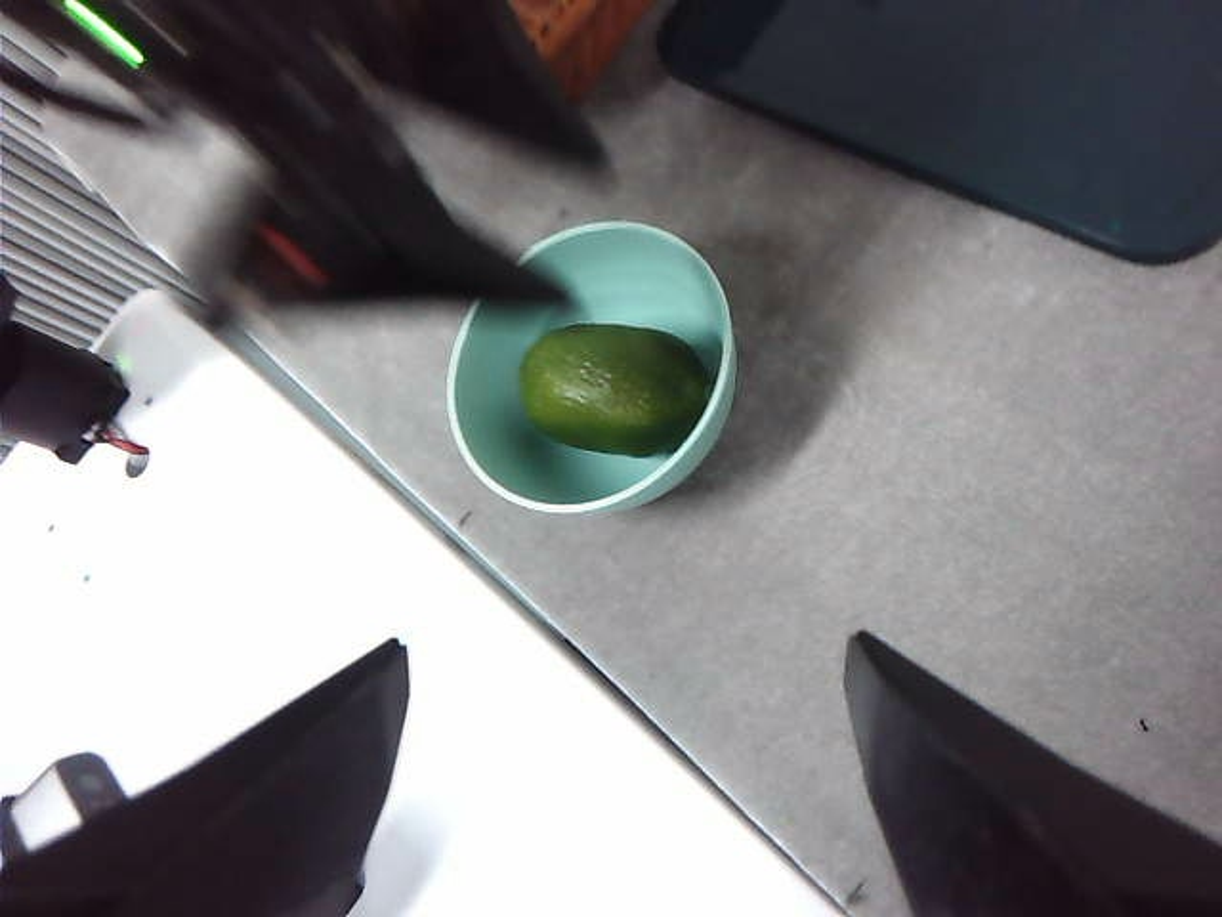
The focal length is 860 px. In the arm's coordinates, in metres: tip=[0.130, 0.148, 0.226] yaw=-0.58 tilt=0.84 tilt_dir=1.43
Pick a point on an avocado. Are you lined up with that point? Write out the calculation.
Avocado: at (615, 388)
Where the gripper would land if lowered straight down: (883, 742)
Gap right in the picture: about -0.079 m
Gap up in the picture: about 0.126 m
Picture right, in the arm's axes = (cos(yaw), sin(yaw)) = (cos(-0.58), sin(-0.58)) = (0.836, -0.548)
Picture up, in the arm's axes = (-sin(yaw), cos(yaw)) = (0.548, 0.836)
Move = gap right * picture right + gap up * picture up = -0.079 * (0.836, -0.548) + 0.126 * (0.548, 0.836) = (0.003, 0.149) m
Goal = tip + move = (0.130, 0.148) + (0.003, 0.149) = (0.133, 0.297) m
Distance to move = sqrt(0.003^2 + 0.149^2) = 0.149 m
Lined up (within 0.02 m)? 0.149 >= 0.02, so no
